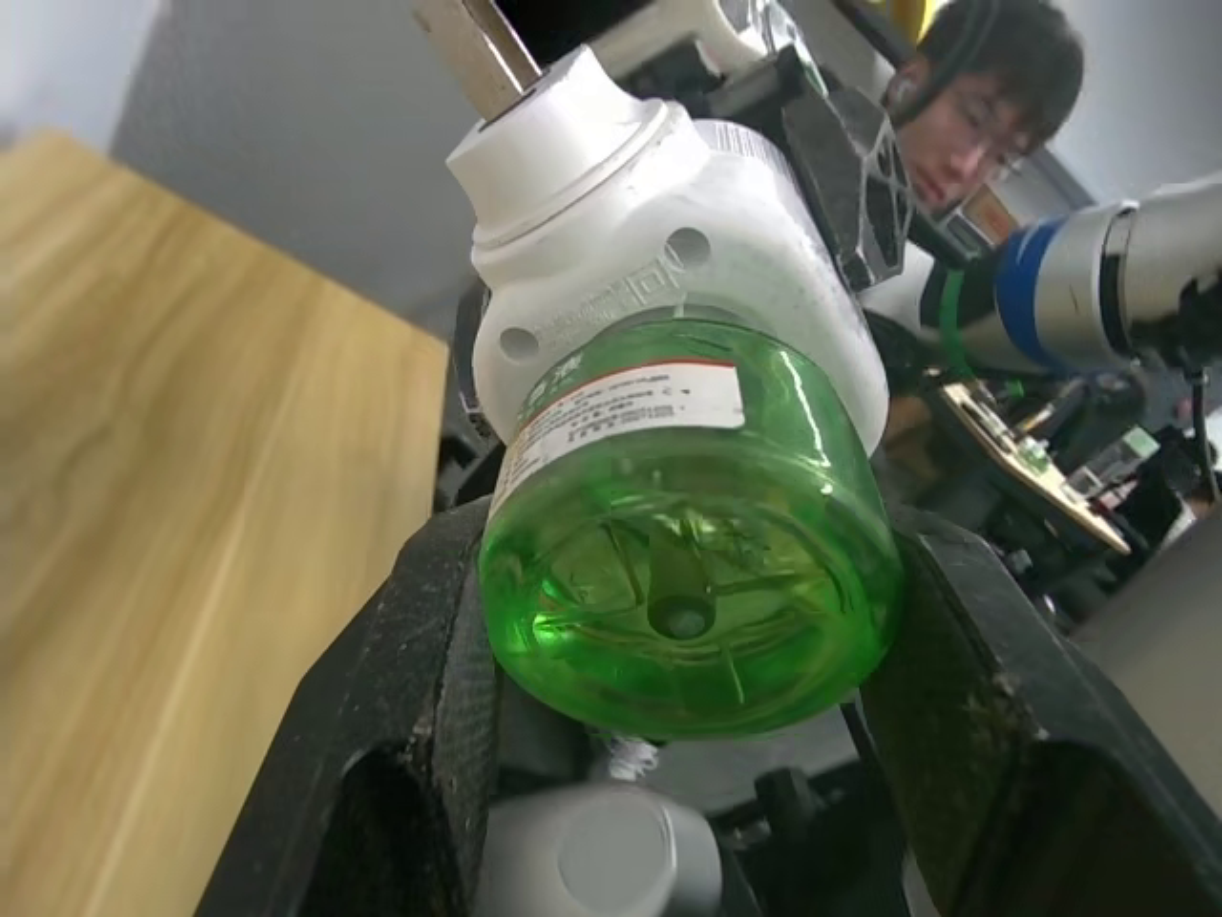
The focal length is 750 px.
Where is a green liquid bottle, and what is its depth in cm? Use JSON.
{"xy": [690, 562], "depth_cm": 7.2}
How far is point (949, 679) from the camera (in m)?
0.07
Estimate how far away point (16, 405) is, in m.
0.30
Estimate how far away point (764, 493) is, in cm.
6.7
